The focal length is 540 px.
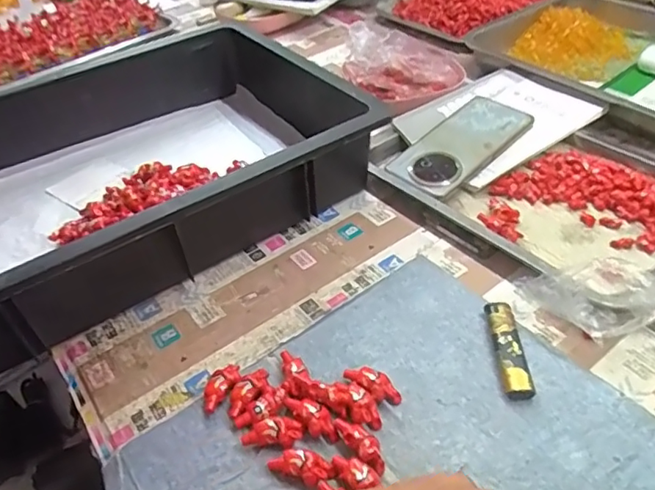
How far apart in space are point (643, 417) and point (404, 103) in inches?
15.74

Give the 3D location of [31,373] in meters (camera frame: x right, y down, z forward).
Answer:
(-0.385, 0.168, 0.710)

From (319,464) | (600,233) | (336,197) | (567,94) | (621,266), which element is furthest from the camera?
(567,94)

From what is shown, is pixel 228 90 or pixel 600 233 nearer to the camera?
pixel 600 233

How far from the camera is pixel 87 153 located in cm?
63.1

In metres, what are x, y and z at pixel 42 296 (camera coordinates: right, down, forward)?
(-0.206, 0.038, 0.395)

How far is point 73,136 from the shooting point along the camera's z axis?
0.62 meters

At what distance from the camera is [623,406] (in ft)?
1.18

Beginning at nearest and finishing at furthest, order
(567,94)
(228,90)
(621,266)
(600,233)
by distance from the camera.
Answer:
(621,266) → (600,233) → (567,94) → (228,90)

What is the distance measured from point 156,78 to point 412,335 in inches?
17.93

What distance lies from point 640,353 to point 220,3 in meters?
0.79

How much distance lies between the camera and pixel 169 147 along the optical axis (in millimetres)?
638

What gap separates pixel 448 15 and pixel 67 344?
671 mm

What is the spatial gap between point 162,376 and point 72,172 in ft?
1.01

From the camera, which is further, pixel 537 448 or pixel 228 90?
pixel 228 90

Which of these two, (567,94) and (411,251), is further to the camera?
(567,94)

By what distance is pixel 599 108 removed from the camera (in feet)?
1.89

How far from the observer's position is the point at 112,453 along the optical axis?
1.200 feet

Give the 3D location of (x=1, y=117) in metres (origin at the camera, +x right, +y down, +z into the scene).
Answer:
(-0.356, -0.139, 0.594)

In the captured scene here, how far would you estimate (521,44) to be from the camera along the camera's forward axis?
0.75m

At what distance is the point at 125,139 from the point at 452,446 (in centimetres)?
50.2

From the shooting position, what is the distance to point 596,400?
366mm

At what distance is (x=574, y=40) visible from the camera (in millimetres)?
728
